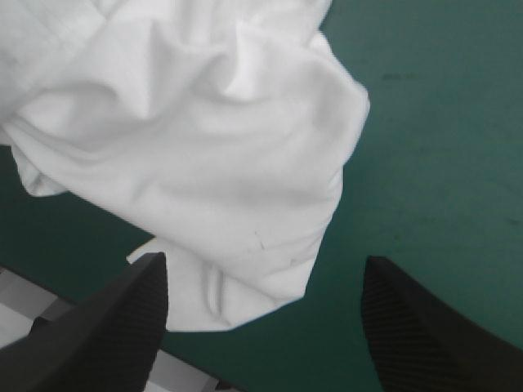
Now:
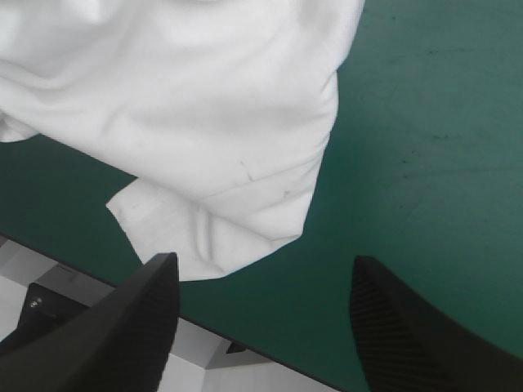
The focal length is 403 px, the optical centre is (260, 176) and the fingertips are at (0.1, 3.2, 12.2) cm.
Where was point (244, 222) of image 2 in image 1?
[253, 283]
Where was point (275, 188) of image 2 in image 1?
[283, 256]
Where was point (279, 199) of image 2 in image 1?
[286, 266]
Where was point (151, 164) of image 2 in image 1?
[174, 228]
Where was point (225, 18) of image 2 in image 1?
[251, 115]
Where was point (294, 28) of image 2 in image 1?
[309, 129]
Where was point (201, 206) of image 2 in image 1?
[214, 265]
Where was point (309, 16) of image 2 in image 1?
[322, 121]
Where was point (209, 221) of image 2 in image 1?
[221, 279]
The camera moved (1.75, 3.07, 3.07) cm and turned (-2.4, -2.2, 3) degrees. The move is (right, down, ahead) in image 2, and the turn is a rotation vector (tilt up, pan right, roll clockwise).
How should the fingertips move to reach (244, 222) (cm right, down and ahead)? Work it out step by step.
Match in image 1: (253, 283)
Lens distortion: small
Corrected for the turn = (253, 283) rotated by (2.4, 2.2, -3) degrees = (274, 265)
Parallax in y = 265 - 222 = 43 px
Pixels from centre = 265 - 176 = 89 px
Depth = (focal length · move down - pixels from centre · move ahead) / parallax = (403 · 3.07 - 89 · 3.07) / 43 = (1237.21 - 273.23) / 43 = 963.98 / 43 = 22.4 cm
Right of the camera = (x - centre x) · depth / focal length = (244 - 260) · 22.4 / 403 = -0.9 cm
Down from the camera = (y - centre y) · depth / focal length = (222 - 176) · 22.4 / 403 = 2.6 cm
Offset = (right, down, depth) - fingertips = (-0.9, 2.6, 22.4) - (0.1, 3.2, 12.2) = (-1.0, -0.6, 10.2) cm
Between the fingers? no
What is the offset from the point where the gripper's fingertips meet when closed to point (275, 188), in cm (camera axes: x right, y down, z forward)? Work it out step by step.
Match in image 1: (283, 256)
Lens distortion: small
Corrected for the turn = (283, 256) rotated by (2.4, 2.2, -3) degrees = (302, 237)
Parallax in y = 237 - 188 = 49 px
Pixels from centre = 237 - 176 = 61 px
Depth = (focal length · move down - pixels from centre · move ahead) / parallax = (403 · 3.07 - 61 · 3.07) / 49 = (1237.21 - 187.27) / 49 = 1049.94 / 49 = 21.4 cm
Right of the camera = (x - centre x) · depth / focal length = (275 - 260) · 21.4 / 403 = 0.8 cm
Down from the camera = (y - centre y) · depth / focal length = (188 - 176) · 21.4 / 403 = 0.6 cm
Offset = (right, down, depth) - fingertips = (0.8, 0.6, 21.4) - (0.1, 3.2, 12.2) = (0.7, -2.6, 9.2) cm
Between the fingers? no
